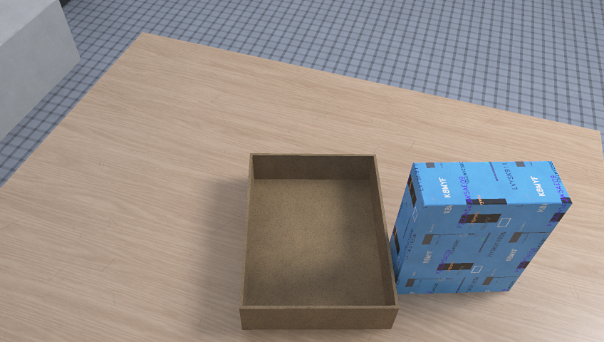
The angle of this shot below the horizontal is 49°.
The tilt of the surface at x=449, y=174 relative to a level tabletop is 0°.
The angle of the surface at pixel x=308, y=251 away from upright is 90°.
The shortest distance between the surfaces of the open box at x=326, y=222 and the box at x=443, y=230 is 0.5 cm.
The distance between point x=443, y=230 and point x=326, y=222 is 17.3 cm.
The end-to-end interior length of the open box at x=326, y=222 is 19.1 cm.
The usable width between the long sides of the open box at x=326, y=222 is 14.4 cm.
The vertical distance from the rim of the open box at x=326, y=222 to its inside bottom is 4.4 cm.
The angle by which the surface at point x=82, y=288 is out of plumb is 90°.
